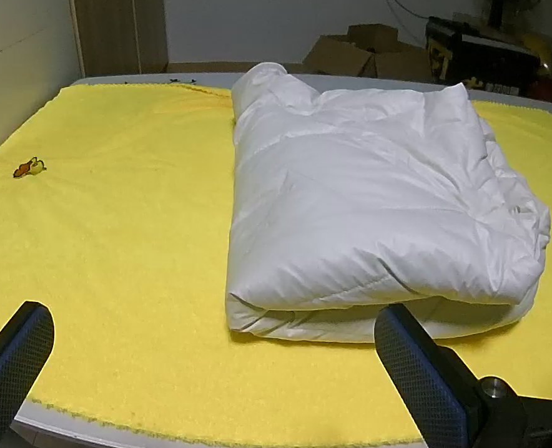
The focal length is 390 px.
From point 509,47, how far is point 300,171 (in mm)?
1844

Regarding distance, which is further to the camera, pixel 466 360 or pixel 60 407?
pixel 466 360

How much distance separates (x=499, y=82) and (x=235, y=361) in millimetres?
1947

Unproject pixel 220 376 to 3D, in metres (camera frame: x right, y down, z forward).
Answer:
(-0.038, 0.116, 0.274)

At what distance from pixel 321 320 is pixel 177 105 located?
1.717 ft

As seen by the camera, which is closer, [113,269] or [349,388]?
[349,388]

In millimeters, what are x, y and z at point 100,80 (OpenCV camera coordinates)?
(-413, -343, 808)

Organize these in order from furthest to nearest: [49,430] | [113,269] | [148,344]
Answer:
[113,269] → [148,344] → [49,430]

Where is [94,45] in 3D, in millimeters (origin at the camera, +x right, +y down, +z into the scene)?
(-517, -521, 944)

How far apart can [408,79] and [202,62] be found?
1.11m

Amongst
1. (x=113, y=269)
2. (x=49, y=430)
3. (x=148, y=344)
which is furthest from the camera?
(x=113, y=269)

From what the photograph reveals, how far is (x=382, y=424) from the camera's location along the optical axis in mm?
249

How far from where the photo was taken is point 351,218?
0.852ft

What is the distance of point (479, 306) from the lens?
0.27 m

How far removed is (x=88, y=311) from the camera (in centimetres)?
30.5

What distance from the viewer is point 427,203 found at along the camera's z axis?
27.4cm

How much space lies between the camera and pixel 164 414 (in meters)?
0.24

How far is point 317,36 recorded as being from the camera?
1.88 m

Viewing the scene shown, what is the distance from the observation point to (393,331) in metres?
0.10

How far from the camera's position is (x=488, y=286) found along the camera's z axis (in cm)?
23.4

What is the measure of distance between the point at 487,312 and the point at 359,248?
136 mm

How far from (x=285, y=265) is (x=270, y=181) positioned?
0.09m

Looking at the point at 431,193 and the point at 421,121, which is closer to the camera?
the point at 431,193
